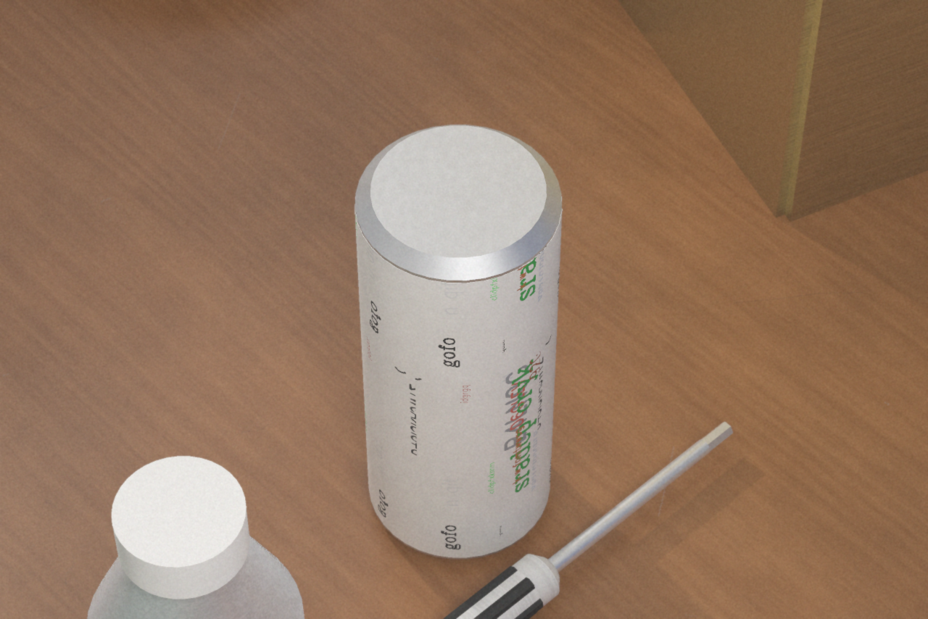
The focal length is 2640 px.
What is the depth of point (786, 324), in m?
0.816
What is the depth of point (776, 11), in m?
0.790
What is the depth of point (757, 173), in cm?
84.5
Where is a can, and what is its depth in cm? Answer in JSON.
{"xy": [458, 336], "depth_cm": 67.6}
